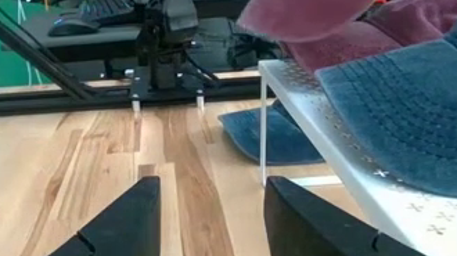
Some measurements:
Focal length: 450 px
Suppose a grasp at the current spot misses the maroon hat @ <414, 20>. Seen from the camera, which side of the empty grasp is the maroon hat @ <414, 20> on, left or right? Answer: Right.
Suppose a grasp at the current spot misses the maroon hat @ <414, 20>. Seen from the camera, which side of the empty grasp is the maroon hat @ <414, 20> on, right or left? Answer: Right.
